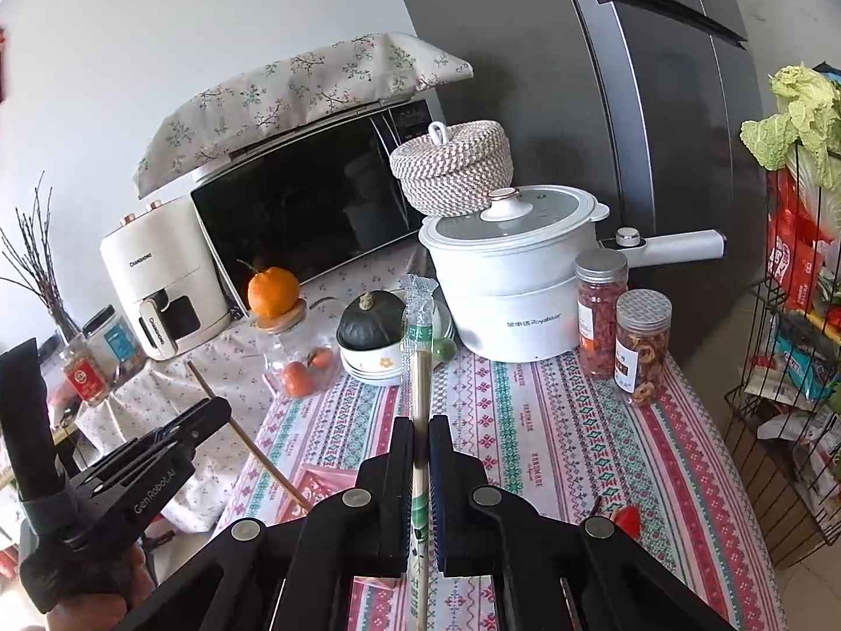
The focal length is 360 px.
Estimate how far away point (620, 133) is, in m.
0.432
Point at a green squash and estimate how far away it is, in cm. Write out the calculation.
Pixel: (369, 323)
Edge pixels: (367, 350), (374, 290)
Size in pixels = sqrt((374 - 367)^2 + (350 - 290)^2) = 60 px
Real size ≈ 8.6 cm
Distance from the camera = focal length * real size / size in pixels = 360 * 8.6 / 60 = 51.6 cm
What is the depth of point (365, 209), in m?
0.618
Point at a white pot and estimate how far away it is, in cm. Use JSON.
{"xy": [503, 263], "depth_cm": 36.8}
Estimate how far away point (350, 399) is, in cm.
50.8
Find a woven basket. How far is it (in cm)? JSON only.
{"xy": [448, 178], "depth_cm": 42.1}
